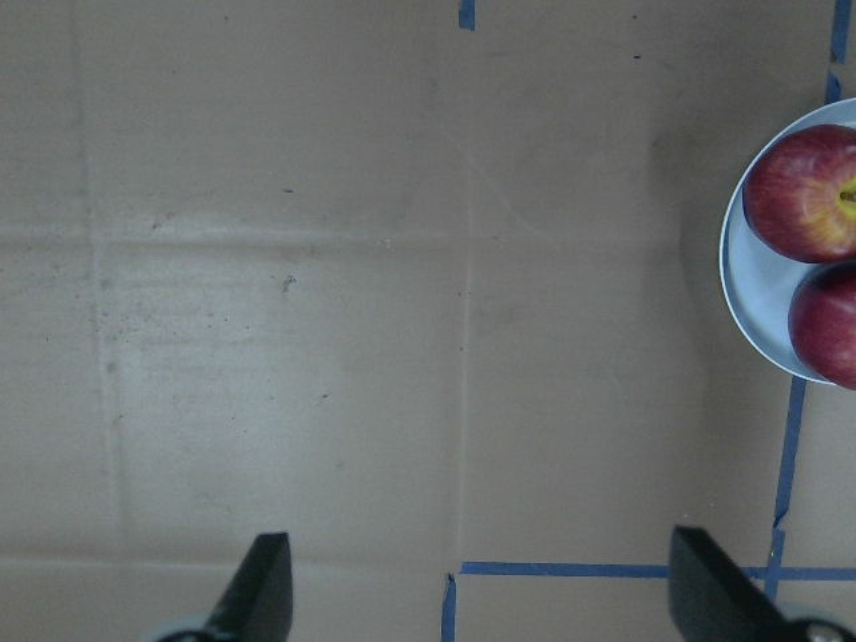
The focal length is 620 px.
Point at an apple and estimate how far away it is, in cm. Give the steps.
Location: (800, 186)
Edges: (799, 131), (799, 260)
Apparent size = 260 − 131 = 129 px
True size ≈ 7.3 cm
Distance from the camera = focal length × true size ÷ apparent size = 620 × 7.3 ÷ 129 = 35.1 cm
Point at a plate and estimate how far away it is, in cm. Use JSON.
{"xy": [763, 280], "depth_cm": 41.0}
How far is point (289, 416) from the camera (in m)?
0.433
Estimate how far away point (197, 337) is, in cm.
42.3
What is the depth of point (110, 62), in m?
0.393
